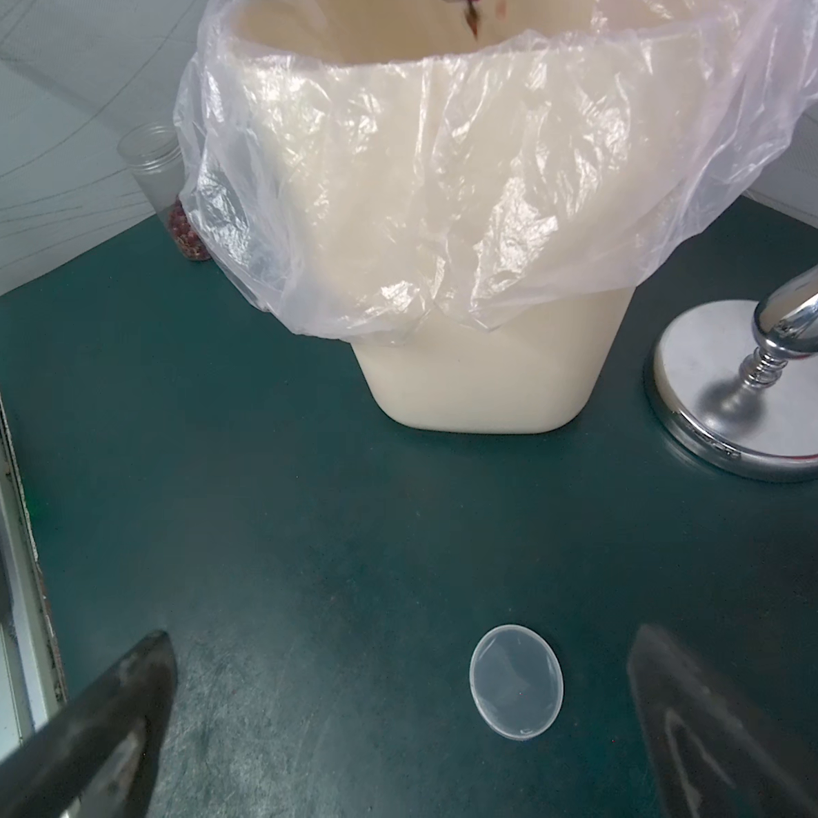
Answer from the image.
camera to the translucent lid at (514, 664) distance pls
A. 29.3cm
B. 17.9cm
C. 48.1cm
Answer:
A.
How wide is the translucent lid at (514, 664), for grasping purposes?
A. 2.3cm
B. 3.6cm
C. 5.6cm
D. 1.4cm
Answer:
C.
